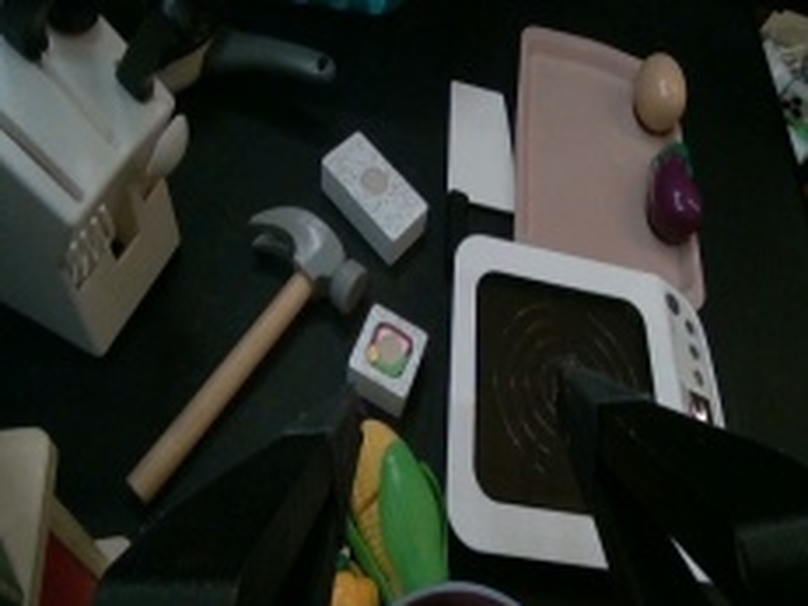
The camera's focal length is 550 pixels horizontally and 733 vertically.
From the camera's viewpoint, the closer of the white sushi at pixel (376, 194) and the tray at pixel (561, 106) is the white sushi.
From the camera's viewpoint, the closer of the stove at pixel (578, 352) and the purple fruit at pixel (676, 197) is the stove.
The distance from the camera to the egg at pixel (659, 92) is 458 mm.
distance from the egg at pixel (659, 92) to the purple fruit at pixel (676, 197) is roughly 89 mm
